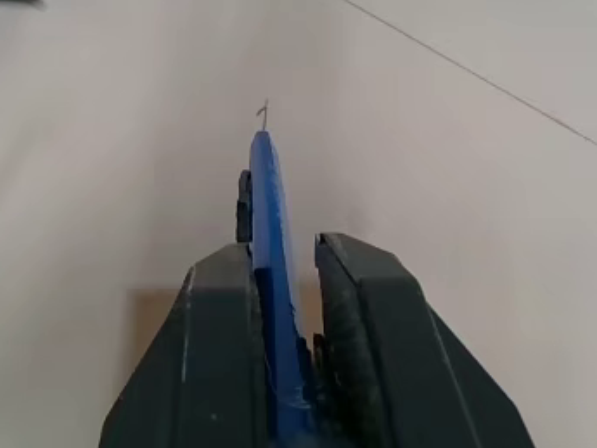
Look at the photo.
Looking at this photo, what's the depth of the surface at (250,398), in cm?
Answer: Its depth is about 6.1 cm.
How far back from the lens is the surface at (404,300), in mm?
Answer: Roughly 75 mm.
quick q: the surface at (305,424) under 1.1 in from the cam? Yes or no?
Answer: No
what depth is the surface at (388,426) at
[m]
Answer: The camera is 0.062 m from the surface at (388,426).
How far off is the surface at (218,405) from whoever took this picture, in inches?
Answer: Maybe 2.4 in.
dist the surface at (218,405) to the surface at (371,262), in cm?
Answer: 3.0 cm
